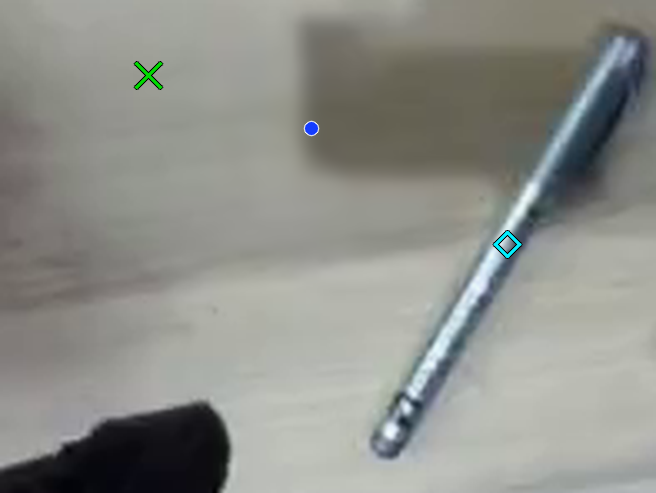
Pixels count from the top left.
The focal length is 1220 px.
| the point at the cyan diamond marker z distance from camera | 12.9 inches. |
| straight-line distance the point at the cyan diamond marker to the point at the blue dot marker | 2.4 inches. |
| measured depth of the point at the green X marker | 13.0 inches. |
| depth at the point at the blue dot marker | 12.9 inches. |
